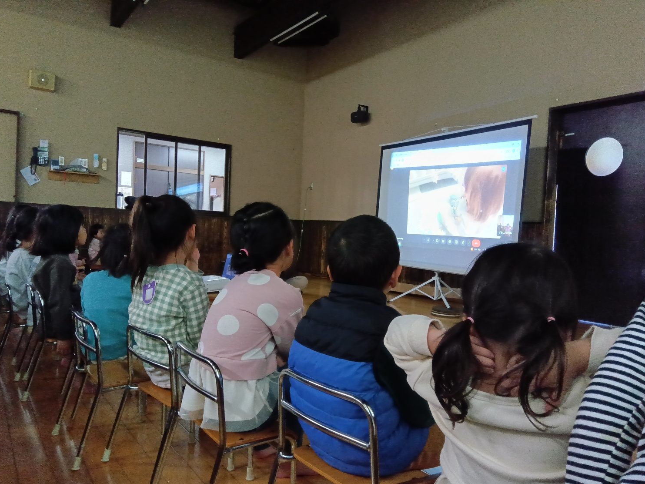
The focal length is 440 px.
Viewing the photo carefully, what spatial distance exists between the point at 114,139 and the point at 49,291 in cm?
298

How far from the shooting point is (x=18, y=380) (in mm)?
2622

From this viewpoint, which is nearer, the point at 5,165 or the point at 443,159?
the point at 443,159

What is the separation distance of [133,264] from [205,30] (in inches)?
182

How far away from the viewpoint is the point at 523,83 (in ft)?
11.6

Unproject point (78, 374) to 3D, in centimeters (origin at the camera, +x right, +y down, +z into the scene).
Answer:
(-153, 83, 276)

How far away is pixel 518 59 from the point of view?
11.7 ft

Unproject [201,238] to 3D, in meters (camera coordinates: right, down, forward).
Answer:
(-1.53, -0.04, 5.52)

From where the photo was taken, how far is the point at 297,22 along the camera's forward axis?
4.65m

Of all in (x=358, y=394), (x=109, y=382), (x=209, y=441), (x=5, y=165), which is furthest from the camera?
(x=5, y=165)

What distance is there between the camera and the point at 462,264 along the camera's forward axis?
10.9 feet

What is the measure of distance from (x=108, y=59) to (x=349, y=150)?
9.37 ft

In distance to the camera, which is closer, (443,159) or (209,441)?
(209,441)

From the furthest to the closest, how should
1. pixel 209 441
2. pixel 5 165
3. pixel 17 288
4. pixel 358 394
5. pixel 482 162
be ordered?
pixel 5 165, pixel 482 162, pixel 17 288, pixel 209 441, pixel 358 394

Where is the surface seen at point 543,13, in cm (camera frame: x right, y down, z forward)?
(171, -177, 339)

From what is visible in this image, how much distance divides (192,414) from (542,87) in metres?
3.39

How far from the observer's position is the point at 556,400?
2.35 ft

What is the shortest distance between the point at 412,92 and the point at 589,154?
76.1 inches

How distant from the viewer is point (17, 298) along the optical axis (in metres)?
2.75

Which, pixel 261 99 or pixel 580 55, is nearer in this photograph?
pixel 580 55

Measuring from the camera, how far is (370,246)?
110 cm

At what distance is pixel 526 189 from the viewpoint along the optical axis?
3516 mm

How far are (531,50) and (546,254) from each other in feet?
11.1
